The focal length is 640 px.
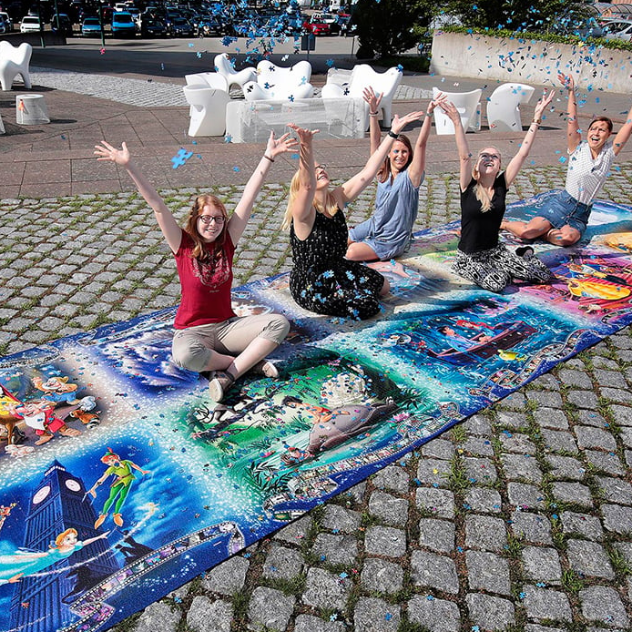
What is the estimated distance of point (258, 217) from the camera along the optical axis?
7467 mm

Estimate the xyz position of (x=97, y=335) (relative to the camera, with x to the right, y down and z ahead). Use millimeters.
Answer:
(-1632, 147, 4805)

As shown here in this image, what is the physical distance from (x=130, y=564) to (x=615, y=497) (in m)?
2.48

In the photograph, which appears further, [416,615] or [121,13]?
[121,13]

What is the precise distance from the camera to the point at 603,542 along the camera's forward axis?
3123mm

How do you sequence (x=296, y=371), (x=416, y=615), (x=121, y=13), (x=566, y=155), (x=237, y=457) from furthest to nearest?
(x=121, y=13) → (x=566, y=155) → (x=296, y=371) → (x=237, y=457) → (x=416, y=615)

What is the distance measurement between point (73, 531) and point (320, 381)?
1.83m

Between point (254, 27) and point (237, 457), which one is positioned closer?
point (237, 457)

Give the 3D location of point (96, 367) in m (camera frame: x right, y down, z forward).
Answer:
(-1.50, 0.35, 4.38)

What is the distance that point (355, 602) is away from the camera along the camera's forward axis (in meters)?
2.79

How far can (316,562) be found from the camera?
9.77ft

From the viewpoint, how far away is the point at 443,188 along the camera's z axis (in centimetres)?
875

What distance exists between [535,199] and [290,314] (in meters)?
4.63

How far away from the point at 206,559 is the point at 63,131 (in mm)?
11055

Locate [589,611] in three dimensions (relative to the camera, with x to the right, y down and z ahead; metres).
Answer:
(1.18, 1.27, 2.76)

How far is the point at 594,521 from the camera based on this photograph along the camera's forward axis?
324cm

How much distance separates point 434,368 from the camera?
456 cm

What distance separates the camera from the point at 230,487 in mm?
3378

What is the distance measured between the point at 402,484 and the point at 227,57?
1505 centimetres

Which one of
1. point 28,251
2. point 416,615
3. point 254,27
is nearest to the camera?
point 416,615

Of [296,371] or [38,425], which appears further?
[296,371]

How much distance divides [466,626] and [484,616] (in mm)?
101

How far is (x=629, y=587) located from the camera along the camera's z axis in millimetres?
2871
